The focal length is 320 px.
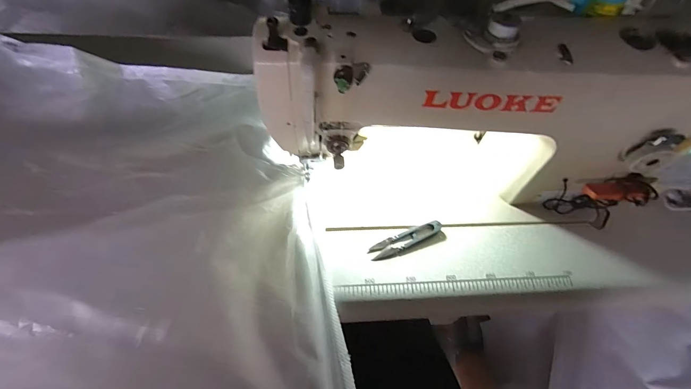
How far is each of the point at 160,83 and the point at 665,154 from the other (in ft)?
2.072

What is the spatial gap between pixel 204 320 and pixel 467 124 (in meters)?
0.313

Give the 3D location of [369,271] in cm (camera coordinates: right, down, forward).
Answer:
(2.9, 9.5, 40.0)

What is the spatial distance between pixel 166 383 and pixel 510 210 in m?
0.444

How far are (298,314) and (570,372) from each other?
1.541ft

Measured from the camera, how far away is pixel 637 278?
43.3cm

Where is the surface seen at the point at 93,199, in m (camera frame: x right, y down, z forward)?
(-0.237, 0.005, 0.303)

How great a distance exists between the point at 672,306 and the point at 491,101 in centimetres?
56.1

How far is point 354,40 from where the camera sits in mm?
278

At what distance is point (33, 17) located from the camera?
2.812ft

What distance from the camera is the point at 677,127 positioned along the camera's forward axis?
1.087 ft

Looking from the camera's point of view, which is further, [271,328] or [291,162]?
[291,162]

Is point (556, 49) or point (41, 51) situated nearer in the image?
point (556, 49)

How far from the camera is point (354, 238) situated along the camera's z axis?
42.2cm

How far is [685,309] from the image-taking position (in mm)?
537

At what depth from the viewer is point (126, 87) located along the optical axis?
0.459 m

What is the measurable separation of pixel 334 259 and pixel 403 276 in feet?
0.289

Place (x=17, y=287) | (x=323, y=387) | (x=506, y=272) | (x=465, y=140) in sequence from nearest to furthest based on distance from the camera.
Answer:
1. (x=17, y=287)
2. (x=323, y=387)
3. (x=506, y=272)
4. (x=465, y=140)

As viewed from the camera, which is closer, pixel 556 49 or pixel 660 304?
pixel 556 49

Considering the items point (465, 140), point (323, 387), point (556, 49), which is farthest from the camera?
point (465, 140)

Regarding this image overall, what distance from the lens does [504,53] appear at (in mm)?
276

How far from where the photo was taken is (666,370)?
1.779 ft

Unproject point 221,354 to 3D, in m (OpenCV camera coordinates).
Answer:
(-0.115, 0.148, 0.300)
